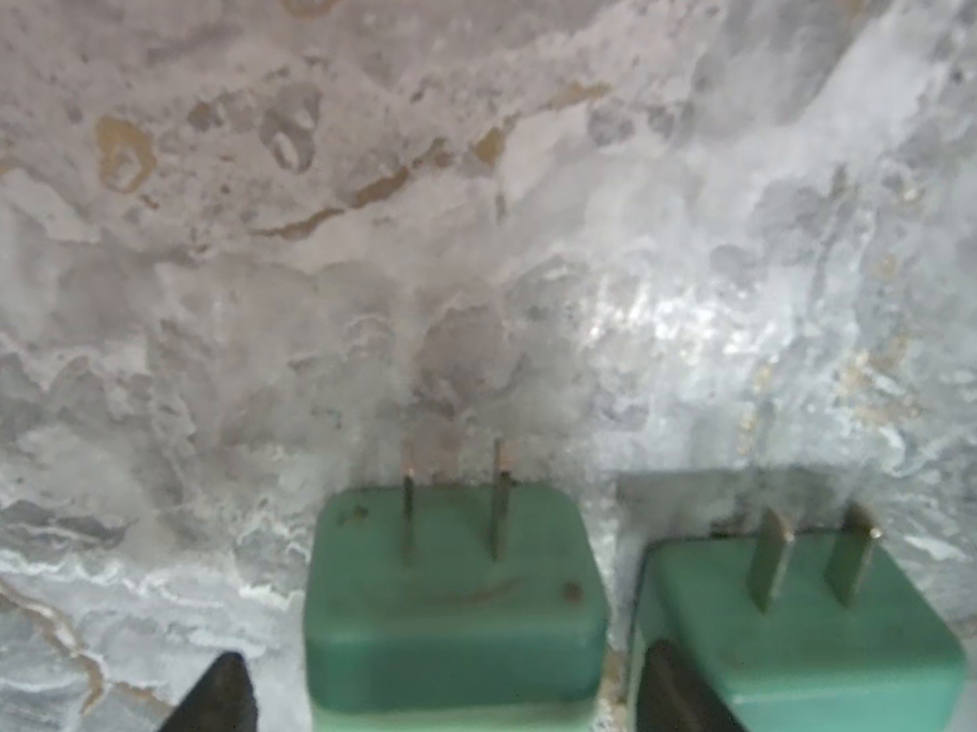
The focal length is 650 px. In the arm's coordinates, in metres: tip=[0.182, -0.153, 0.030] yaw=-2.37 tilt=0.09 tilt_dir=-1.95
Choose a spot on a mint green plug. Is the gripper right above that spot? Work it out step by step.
Mint green plug: at (841, 667)
Spot straight below the gripper: (449, 666)
Offset right in the image ≈ 0.054 m
Offset up in the image ≈ 0.004 m
Image right, in the arm's axes = (cos(yaw), sin(yaw)) = (cos(-2.37), sin(-2.37)) = (-0.717, -0.697)
Image up, in the arm's axes = (-sin(yaw), cos(yaw)) = (0.697, -0.717)
Move = offset right × image right + offset up × image up = 0.054 × (-0.717, -0.697) + 0.004 × (0.697, -0.717) = (-0.036, -0.041) m
New position = tip + move = (0.182, -0.153) + (-0.036, -0.041) = (0.146, -0.194) m
Distance to move = √((-0.036)² + (-0.041)²) = 0.055 m
Lined up (within 0.02 m)? 0.055 ≥ 0.02, so no
